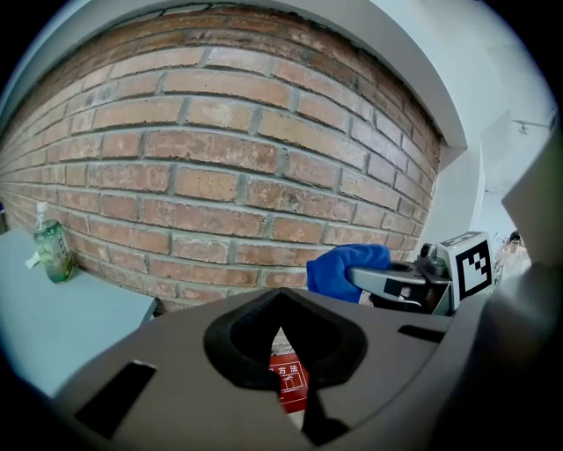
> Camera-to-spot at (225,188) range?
It's about 20.7 cm away.
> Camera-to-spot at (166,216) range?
It's about 19.2 cm away.
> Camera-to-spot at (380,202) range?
It's about 30.8 cm away.
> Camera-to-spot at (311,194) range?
It's about 24.8 cm away.
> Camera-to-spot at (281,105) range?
It's about 18.4 cm away.
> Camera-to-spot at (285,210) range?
It's about 24.5 cm away.
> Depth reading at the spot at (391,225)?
Its depth is about 35.4 cm.
